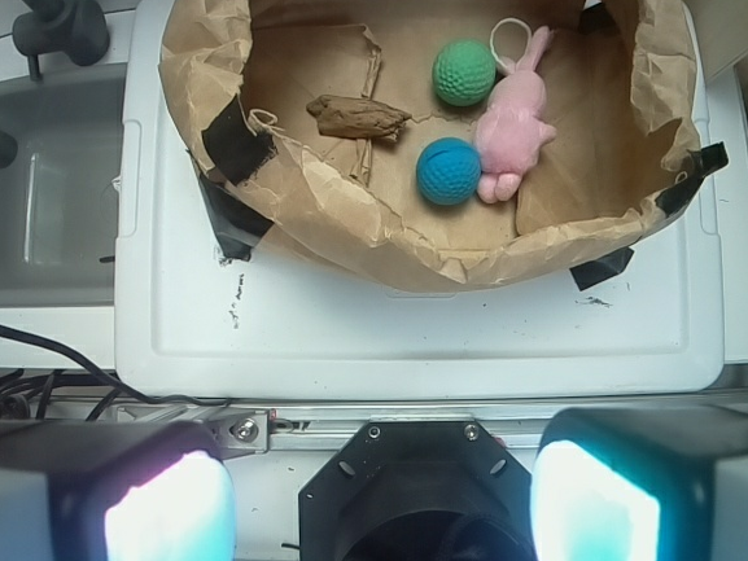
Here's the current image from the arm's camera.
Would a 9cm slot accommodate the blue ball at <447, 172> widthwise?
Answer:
yes
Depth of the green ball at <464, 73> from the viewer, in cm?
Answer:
26.2cm
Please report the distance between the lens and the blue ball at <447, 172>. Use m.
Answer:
0.257m
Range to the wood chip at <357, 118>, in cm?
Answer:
27.8cm
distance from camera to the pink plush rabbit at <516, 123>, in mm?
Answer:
250mm
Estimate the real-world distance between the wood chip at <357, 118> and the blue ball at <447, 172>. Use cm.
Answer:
7.2cm
